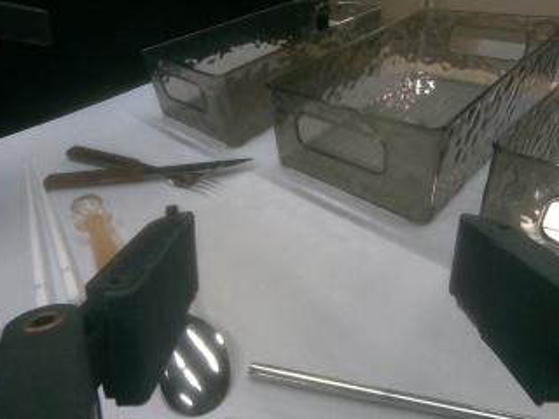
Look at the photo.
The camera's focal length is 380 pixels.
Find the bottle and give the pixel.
not visible
